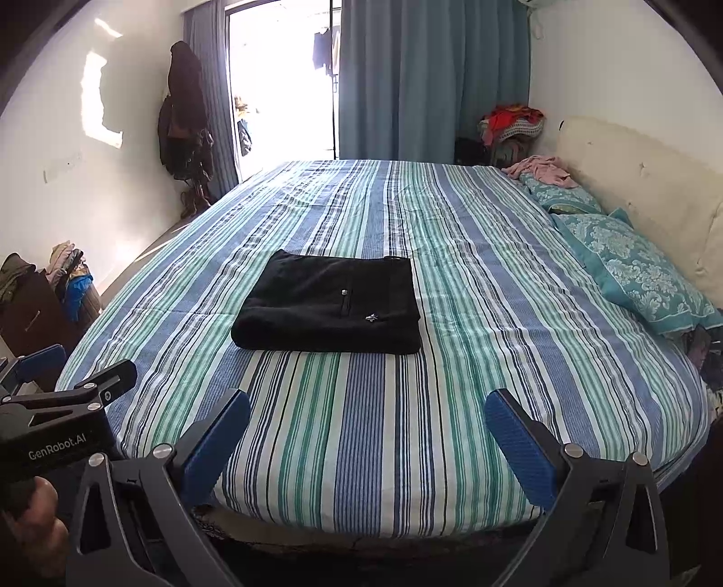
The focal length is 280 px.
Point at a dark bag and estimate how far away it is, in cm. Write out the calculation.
Pixel: (325, 304)
Endpoints: (246, 299), (416, 304)
Size in pixels = √((416 − 246)² + (304 − 299)²) = 170 px
Physical size ≈ 29.9 cm
Distance from the camera = focal length × physical size / size in pixels = 280 × 29.9 / 170 = 49.2 cm
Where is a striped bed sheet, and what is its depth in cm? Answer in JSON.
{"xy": [365, 445], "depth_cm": 31.1}
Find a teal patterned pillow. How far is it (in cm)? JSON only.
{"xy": [601, 247], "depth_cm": 60.6}
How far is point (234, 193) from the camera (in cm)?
114.4
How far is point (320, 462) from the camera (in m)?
0.290
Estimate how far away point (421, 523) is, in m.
0.242
